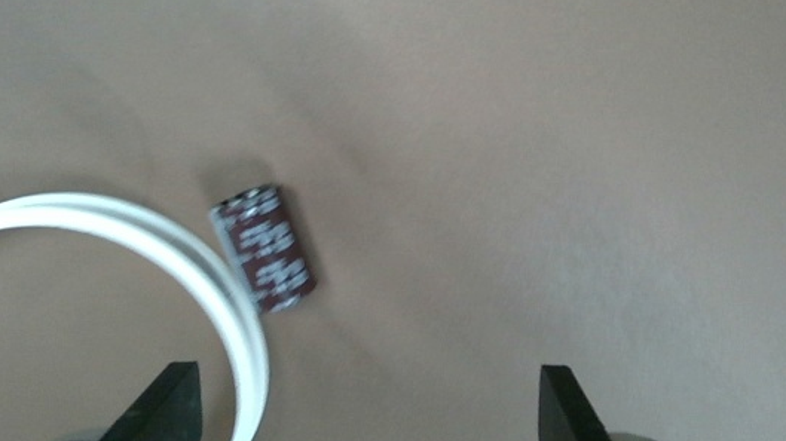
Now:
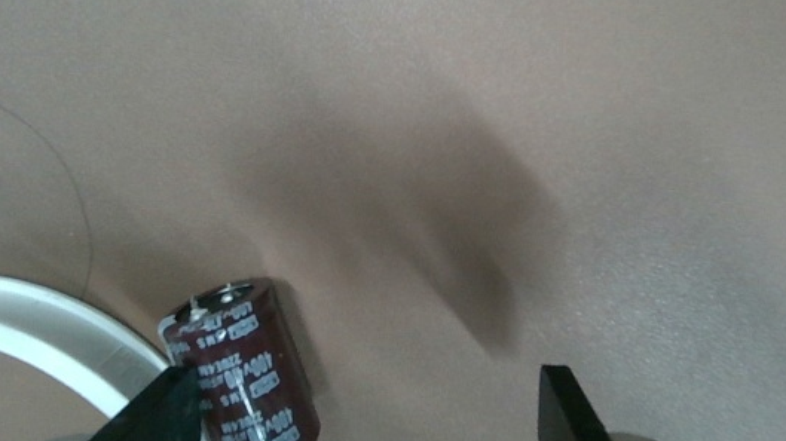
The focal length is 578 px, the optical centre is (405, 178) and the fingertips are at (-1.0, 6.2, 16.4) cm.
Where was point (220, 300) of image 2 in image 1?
[249, 195]
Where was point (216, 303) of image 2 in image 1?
[247, 196]
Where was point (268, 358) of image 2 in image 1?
[286, 225]
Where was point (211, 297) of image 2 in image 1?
[243, 195]
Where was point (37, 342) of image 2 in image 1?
[127, 227]
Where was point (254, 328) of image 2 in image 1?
[276, 206]
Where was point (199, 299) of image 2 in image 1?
[235, 196]
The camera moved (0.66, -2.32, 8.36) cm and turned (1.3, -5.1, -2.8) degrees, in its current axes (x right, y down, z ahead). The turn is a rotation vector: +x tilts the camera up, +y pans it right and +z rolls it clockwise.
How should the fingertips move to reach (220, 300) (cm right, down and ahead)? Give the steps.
Match in image 1: (249, 195)
Lens distortion: small
Without the rotation = (249, 195) rotated by (-1.3, 5.1, 2.8) degrees = (302, 201)
Shift in y = 201 − 300 = -99 px
Pixels from centre = 201 − 178 = 23 px
Depth = (focal length × move down − pixels from centre × move ahead) ÷ shift = (578 × (-2.32) − 23 × 8.36) ÷ (-99) = (-1340.96 − 192.28) ÷ (-99) = -1533.24 ÷ (-99) = 15.5 cm
Right of the camera = (x − centre x) × depth ÷ focal length = (220 − 405) × 15.5 ÷ 578 = -5.0 cm
Down from the camera = (y − centre y) × depth ÷ focal length = (300 − 178) × 15.5 ÷ 578 = 3.3 cm
Offset = (right, down, depth) − fingertips = (-5.0, 3.3, 15.5) − (-1.0, 6.2, 16.4) = (-4.0, -2.9, -0.9) cm
Is that point where the fingertips would close? no
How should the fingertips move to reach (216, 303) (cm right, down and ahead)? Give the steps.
Match in image 1: (247, 196)
Lens distortion: small
Without the rotation = (247, 196) rotated by (-1.3, 5.1, 2.8) degrees = (300, 202)
Shift in y = 202 − 303 = -101 px
Pixels from centre = 202 − 178 = 24 px
Depth = (focal length × move down − pixels from centre × move ahead) ÷ shift = (578 × (-2.32) − 24 × 8.36) ÷ (-101) = (-1340.96 − 200.64) ÷ (-101) = -1541.6 ÷ (-101) = 15.3 cm
Right of the camera = (x − centre x) × depth ÷ focal length = (216 − 405) × 15.3 ÷ 578 = -5.0 cm
Down from the camera = (y − centre y) × depth ÷ focal length = (303 − 178) × 15.3 ÷ 578 = 3.3 cm
Offset = (right, down, depth) − fingertips = (-5.0, 3.3, 15.3) − (-1.0, 6.2, 16.4) = (-4.0, -2.9, -1.1) cm
Is that point where the fingertips would close? no
